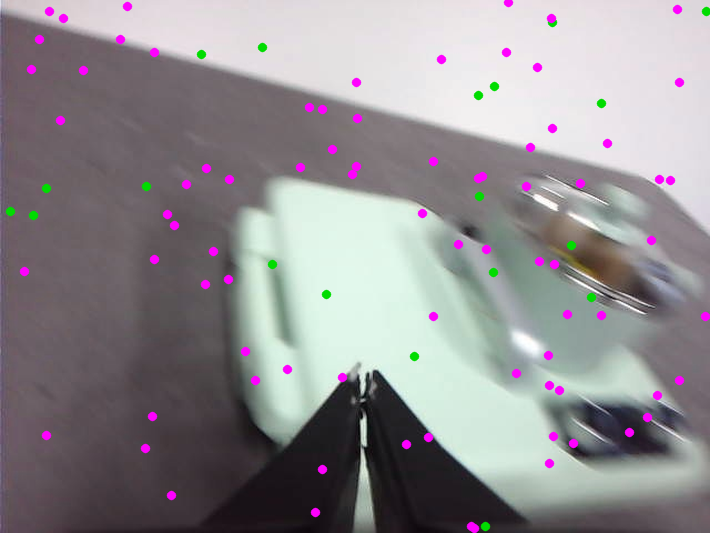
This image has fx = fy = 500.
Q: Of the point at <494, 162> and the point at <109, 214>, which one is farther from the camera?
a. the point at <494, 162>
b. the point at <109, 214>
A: a.
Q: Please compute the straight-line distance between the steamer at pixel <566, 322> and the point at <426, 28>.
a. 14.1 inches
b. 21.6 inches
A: b.
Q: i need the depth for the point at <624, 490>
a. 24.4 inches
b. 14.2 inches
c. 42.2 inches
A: b.
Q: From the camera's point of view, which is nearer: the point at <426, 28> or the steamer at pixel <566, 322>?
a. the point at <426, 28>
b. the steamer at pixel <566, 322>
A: b.
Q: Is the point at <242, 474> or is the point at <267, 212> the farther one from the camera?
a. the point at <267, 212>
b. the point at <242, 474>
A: a.
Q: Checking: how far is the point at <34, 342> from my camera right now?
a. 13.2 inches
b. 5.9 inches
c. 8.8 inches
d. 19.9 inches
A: a.
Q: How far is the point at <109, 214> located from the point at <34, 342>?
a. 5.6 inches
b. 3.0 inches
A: a.
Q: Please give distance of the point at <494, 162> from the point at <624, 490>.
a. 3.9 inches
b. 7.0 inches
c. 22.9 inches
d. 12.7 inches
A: c.
